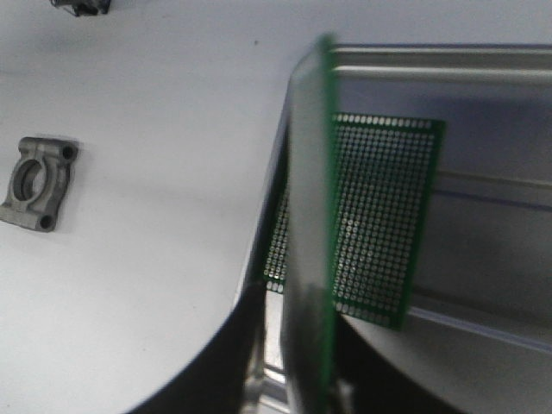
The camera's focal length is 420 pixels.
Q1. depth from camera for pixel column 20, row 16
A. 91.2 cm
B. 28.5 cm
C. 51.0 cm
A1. B.

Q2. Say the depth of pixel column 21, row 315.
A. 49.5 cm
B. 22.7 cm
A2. B.

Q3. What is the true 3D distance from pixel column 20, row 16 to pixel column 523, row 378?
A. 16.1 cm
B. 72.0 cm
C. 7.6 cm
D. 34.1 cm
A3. D.

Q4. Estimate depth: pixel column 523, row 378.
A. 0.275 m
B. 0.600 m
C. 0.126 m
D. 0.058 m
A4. C.

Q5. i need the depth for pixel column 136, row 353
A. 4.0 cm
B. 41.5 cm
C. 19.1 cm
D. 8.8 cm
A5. C.

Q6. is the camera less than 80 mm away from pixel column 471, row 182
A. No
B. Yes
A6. A.

